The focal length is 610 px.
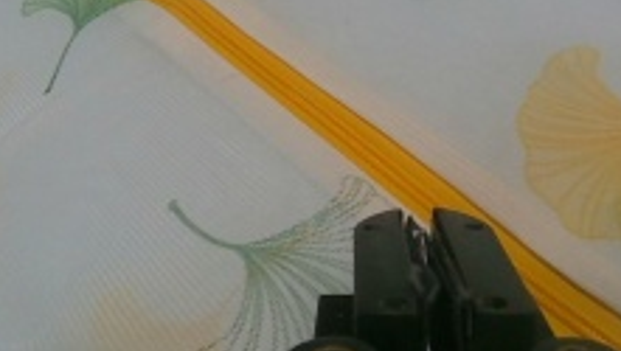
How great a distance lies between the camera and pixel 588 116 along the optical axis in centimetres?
13.9

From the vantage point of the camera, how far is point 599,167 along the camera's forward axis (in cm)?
13.1

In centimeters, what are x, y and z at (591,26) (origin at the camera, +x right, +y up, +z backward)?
(7.2, 3.8, -15.3)

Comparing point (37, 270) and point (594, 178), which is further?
point (37, 270)

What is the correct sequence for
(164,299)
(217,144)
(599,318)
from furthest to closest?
(217,144) → (164,299) → (599,318)

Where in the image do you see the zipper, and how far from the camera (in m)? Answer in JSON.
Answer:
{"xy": [335, 124], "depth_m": 0.157}

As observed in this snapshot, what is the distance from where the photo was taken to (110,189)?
0.167 metres

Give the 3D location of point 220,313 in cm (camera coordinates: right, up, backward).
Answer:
(-2.0, -3.1, -13.7)

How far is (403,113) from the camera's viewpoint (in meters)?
0.153

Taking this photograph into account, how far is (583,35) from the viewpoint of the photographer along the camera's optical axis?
0.152 m

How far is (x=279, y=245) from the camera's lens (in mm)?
142

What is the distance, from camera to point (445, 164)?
14.2 cm

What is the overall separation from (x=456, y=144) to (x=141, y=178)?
82 millimetres

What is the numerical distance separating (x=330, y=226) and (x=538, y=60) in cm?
6.7

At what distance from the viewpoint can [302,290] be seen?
134 mm

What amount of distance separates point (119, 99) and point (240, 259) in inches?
2.75

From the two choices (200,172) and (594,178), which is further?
(200,172)

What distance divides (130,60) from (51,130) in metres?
0.031
